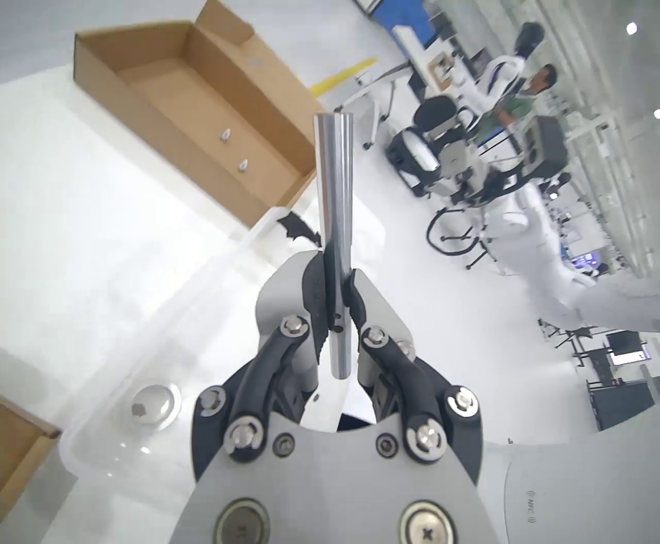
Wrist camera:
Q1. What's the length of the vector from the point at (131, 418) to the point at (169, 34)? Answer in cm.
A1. 54.2 cm

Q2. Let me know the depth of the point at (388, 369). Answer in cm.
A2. 8.0 cm

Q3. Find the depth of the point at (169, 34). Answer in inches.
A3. 14.2 in

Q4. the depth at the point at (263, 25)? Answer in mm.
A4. 1762 mm

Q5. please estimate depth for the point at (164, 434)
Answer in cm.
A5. 23.7 cm

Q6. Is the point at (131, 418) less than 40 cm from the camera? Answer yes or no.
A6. yes

